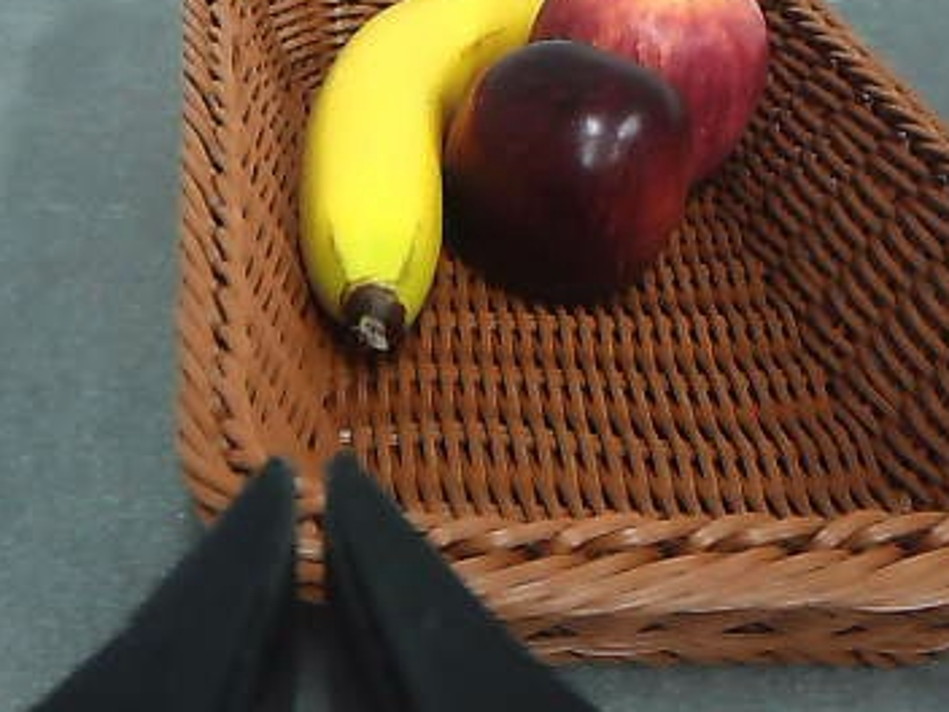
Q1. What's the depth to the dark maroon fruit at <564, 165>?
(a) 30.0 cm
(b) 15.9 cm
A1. a

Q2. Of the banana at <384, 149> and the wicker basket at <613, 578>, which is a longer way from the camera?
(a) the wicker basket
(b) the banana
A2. b

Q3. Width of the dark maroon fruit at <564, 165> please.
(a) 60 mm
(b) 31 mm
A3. a

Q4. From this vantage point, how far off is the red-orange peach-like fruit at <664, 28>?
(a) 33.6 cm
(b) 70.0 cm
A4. a

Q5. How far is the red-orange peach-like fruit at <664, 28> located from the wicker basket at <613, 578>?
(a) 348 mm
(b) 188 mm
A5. b

